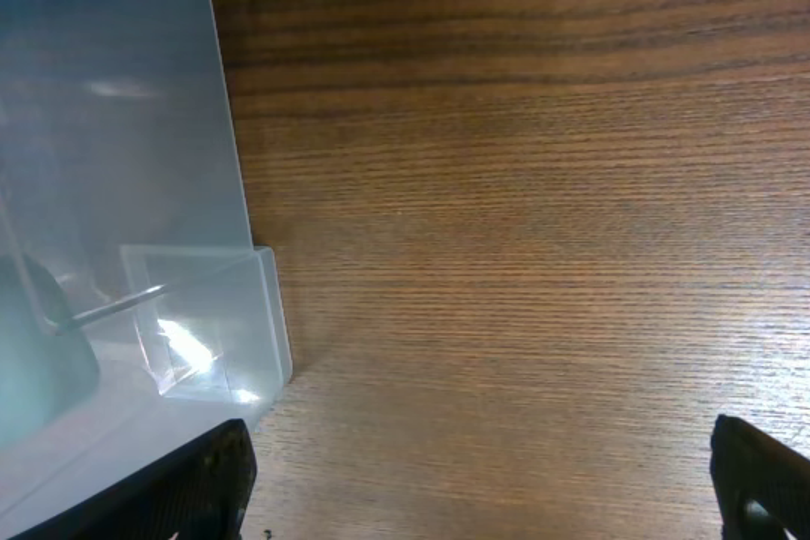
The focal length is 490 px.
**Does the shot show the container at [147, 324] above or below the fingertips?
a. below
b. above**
b

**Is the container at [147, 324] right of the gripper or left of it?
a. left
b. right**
a

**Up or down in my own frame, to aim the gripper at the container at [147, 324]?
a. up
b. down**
b

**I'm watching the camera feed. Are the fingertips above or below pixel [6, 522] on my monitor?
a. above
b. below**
a

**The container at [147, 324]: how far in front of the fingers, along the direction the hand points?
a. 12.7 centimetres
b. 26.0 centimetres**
a

